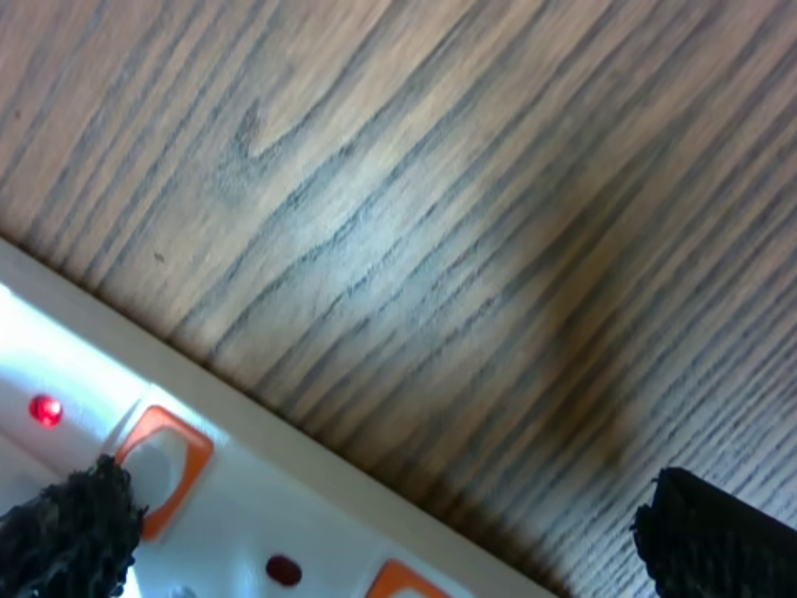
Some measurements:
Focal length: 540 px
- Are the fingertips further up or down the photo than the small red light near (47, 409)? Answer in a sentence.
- The fingertips are further down in the photo.
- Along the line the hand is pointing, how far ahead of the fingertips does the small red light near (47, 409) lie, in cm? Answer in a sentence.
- The forward distance from the fingertips along the approach axis to the small red light near (47, 409) is 1.1 centimetres.
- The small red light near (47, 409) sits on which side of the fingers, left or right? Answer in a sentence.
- The lateral correction needed for the small red light near (47, 409) is to the left.
